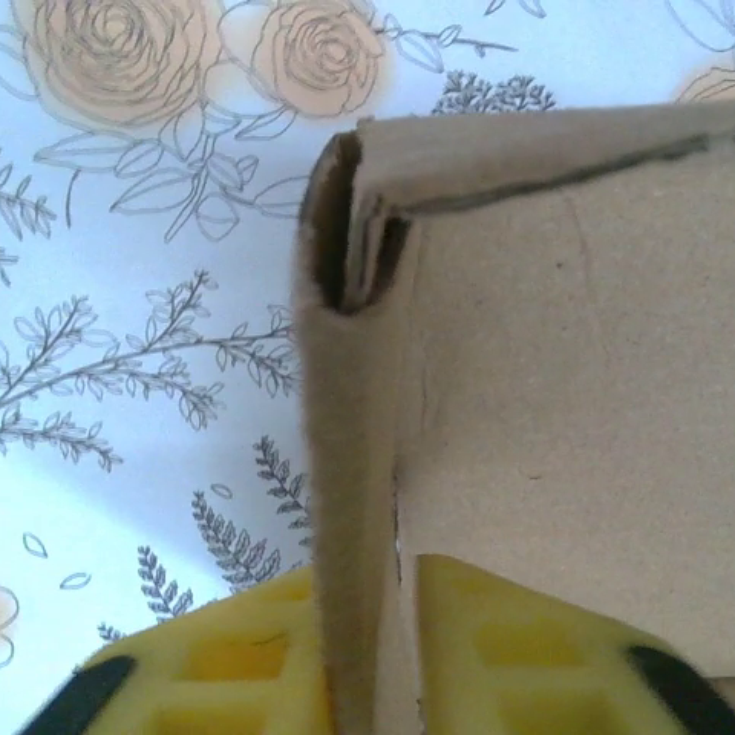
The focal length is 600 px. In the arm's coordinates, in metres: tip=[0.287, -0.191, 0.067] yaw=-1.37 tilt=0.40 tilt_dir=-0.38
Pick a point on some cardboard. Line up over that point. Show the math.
Cardboard: pixel (574, 317)
Where the gripper would land: (331, 484)
Gap right in the picture ≈ 0.044 m
Gap up in the picture ≈ 0.040 m
Picture right, in the arm's axes = (cos(yaw), sin(yaw)) = (cos(-1.37), sin(-1.37)) = (0.199, -0.980)
Picture up, in the arm's axes = (-sin(yaw), cos(yaw)) = (0.980, 0.199)
Move = gap right × picture right + gap up × picture up = 0.044 × (0.199, -0.980) + 0.040 × (0.980, 0.199) = (0.048, -0.035) m
Target = tip + move = (0.287, -0.191) + (0.048, -0.035) = (0.335, -0.226) m
Length of the move = √(0.048² + (-0.035)²) = 0.059 m
Lined up to begin with (within 0.02 m)? 0.059 ≥ 0.02, so no
